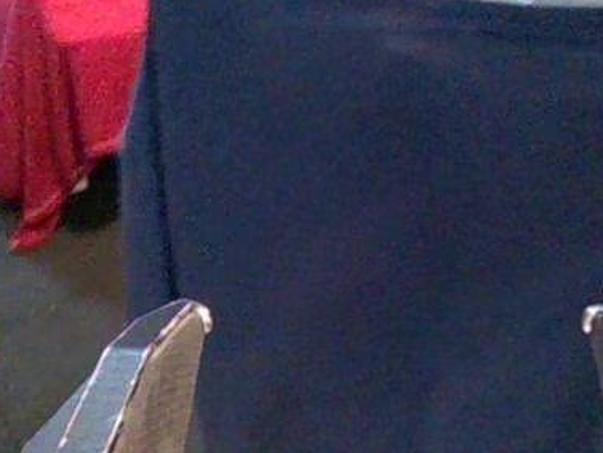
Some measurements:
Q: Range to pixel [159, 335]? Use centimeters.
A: 9.4 cm
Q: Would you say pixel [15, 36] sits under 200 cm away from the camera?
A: yes
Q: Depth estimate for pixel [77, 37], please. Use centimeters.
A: 113.2 cm
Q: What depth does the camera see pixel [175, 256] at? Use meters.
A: 0.345 m
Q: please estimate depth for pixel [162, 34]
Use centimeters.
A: 29.1 cm
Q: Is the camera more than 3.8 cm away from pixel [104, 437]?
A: yes
